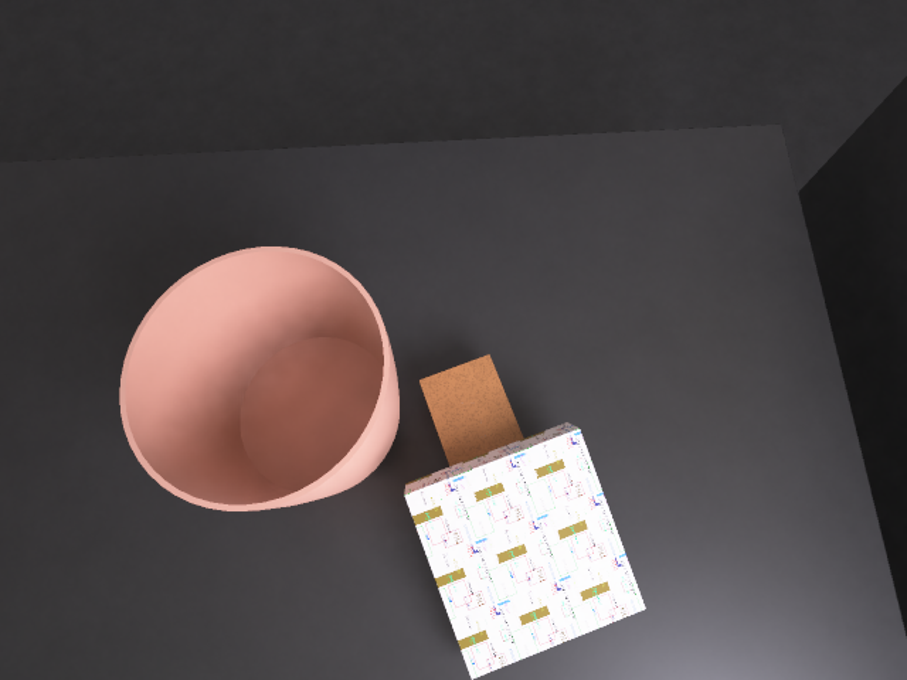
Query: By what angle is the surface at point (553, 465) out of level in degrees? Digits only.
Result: 18
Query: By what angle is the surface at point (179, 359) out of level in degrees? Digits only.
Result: 85
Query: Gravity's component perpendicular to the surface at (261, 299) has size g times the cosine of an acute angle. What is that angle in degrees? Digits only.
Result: 84
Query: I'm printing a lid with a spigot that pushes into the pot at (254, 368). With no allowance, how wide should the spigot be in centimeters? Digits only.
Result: 22.2
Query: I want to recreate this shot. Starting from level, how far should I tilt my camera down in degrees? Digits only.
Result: 71
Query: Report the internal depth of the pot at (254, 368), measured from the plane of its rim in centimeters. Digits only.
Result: 18.6
